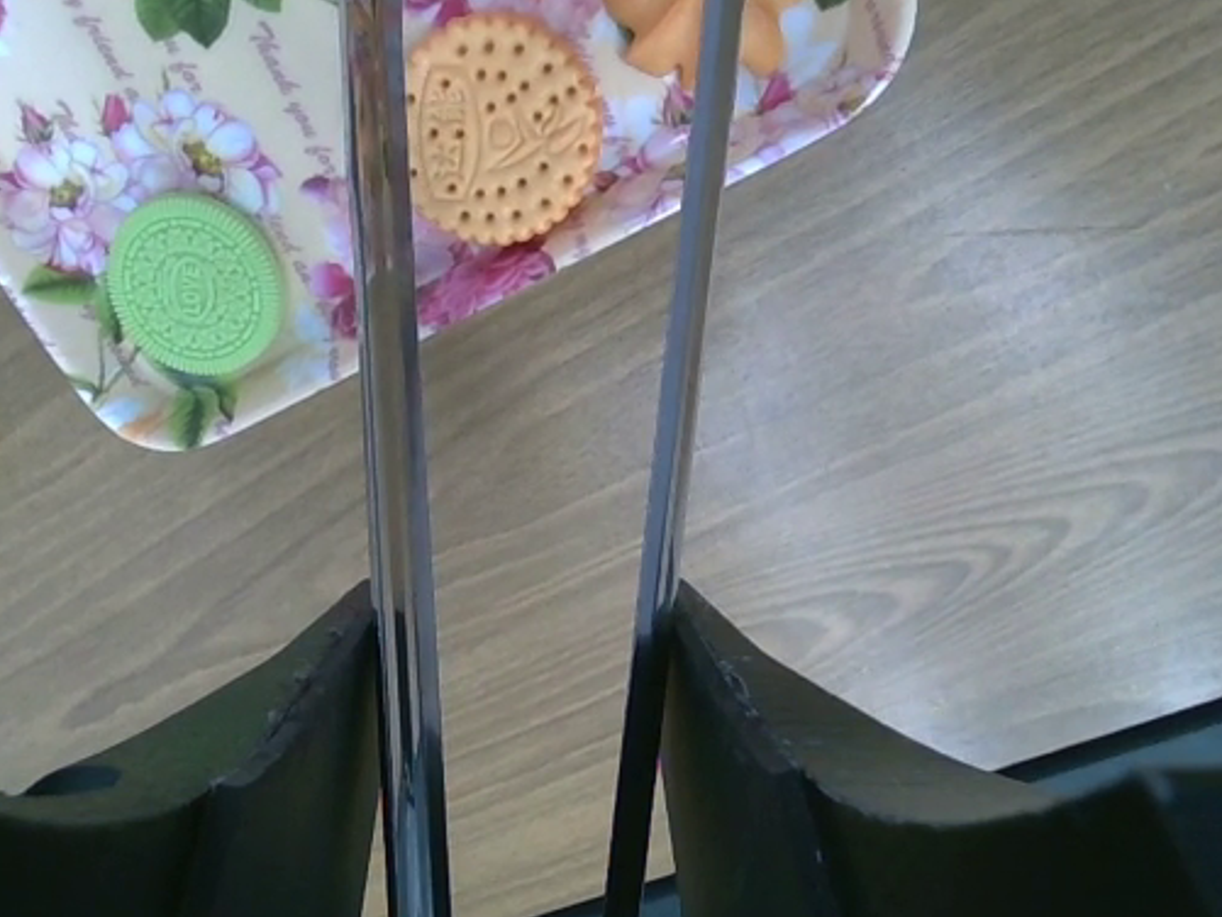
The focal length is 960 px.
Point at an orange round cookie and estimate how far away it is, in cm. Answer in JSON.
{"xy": [506, 113], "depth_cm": 20.3}
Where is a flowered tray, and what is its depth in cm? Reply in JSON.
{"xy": [71, 54], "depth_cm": 21.8}
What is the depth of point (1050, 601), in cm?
25.4
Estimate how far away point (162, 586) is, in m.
0.281
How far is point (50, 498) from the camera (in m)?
0.273
